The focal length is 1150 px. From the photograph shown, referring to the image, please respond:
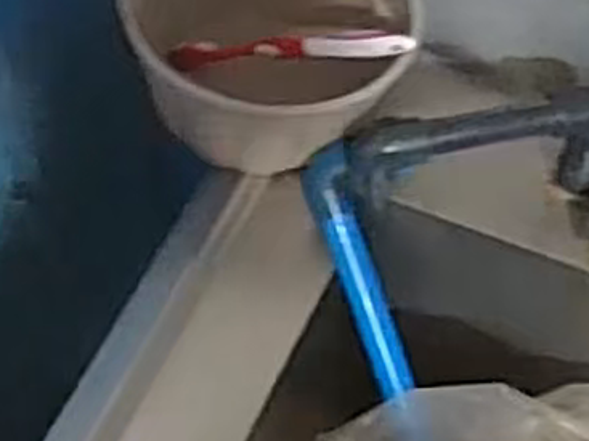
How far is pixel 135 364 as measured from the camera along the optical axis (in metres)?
0.67

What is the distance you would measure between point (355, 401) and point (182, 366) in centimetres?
11.6

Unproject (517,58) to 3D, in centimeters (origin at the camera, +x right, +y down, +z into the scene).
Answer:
(14.5, -10.6, 75.2)

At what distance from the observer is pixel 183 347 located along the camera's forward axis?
2.497 feet

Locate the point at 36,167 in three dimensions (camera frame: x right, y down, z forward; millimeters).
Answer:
(-195, -40, 856)

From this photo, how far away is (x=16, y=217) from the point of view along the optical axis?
0.86m

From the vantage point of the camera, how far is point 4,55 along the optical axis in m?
0.76

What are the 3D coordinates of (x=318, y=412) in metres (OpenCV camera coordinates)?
(0.014, 0.116, 0.707)

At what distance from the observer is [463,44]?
0.76 m

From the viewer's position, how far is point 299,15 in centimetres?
73.5

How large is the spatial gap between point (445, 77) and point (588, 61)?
3.93 inches

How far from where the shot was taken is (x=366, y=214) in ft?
2.22

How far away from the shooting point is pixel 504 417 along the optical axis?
0.69m

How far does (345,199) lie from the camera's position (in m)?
0.68

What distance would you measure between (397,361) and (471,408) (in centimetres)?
5.1
